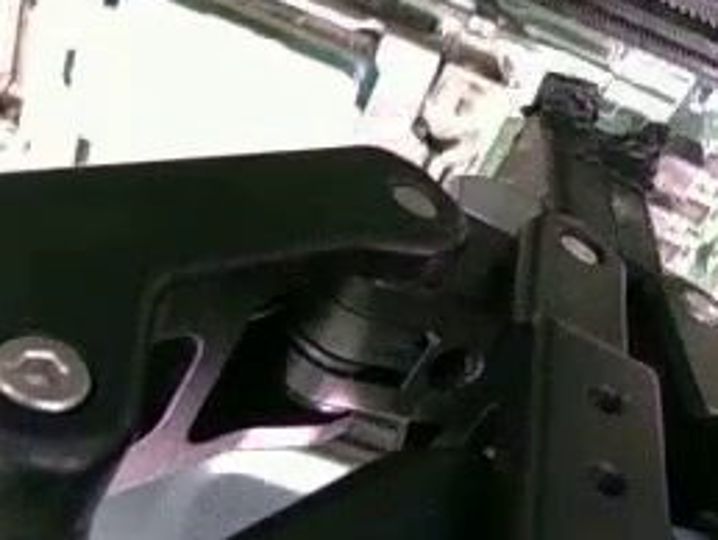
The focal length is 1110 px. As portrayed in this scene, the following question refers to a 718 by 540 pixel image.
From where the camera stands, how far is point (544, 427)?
0.272 feet

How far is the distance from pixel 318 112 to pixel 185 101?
2.2cm

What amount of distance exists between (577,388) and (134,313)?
0.116ft

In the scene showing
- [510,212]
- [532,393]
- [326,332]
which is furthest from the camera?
[510,212]

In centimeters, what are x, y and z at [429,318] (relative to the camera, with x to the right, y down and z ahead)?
(0.7, 0.5, 11.0)

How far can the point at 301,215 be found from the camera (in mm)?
102

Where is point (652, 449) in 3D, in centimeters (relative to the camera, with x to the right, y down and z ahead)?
(2.3, 1.4, 8.6)

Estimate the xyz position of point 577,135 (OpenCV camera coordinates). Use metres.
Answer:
(0.031, -0.019, 0.156)

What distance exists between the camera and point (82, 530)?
7.8cm

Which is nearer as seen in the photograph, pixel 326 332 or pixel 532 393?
pixel 532 393

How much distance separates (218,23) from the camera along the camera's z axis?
168 mm

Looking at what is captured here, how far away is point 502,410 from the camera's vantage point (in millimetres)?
91

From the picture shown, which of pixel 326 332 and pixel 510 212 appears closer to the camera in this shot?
pixel 326 332

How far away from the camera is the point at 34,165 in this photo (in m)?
0.202

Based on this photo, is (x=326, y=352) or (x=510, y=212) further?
(x=510, y=212)

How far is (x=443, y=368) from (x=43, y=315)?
45 millimetres

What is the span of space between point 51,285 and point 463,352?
44 millimetres

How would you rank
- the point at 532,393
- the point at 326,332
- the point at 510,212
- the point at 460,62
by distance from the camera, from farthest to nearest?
the point at 460,62
the point at 510,212
the point at 326,332
the point at 532,393

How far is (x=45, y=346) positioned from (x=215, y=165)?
3.2 centimetres

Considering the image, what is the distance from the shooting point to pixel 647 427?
0.292 ft

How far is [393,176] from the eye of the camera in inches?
4.53

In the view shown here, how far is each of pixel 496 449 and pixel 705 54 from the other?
9.2 cm

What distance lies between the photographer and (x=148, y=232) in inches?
3.62
